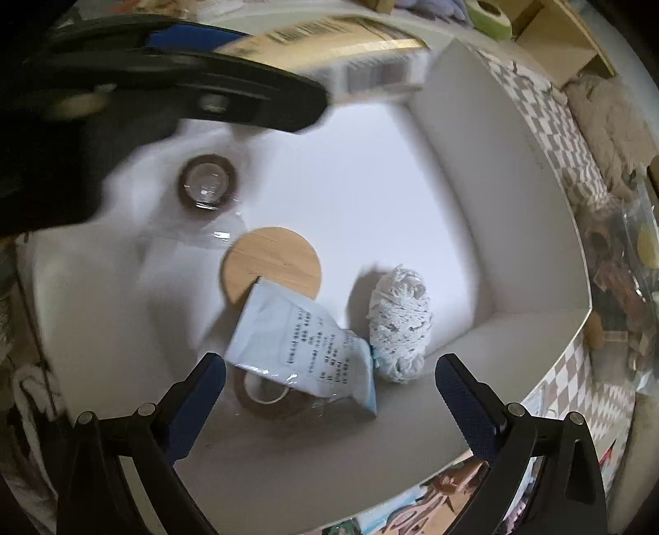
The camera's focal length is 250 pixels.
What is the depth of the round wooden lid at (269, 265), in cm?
17.3
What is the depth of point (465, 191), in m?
0.214
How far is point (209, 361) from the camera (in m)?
0.096
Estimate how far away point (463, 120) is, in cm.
17.6
